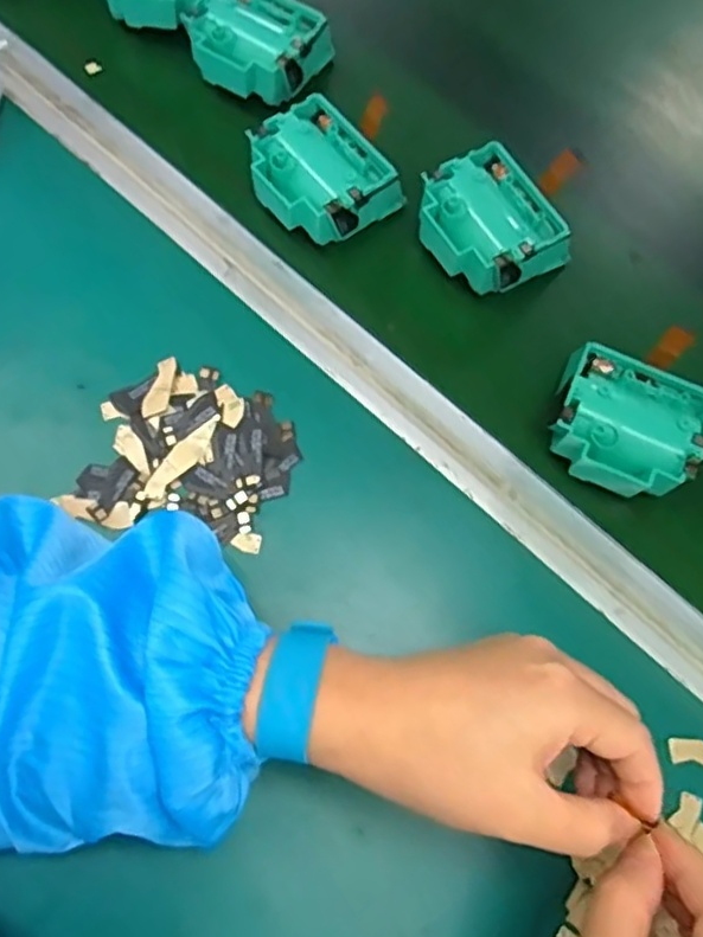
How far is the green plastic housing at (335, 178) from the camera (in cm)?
44.2
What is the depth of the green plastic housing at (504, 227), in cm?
43.7
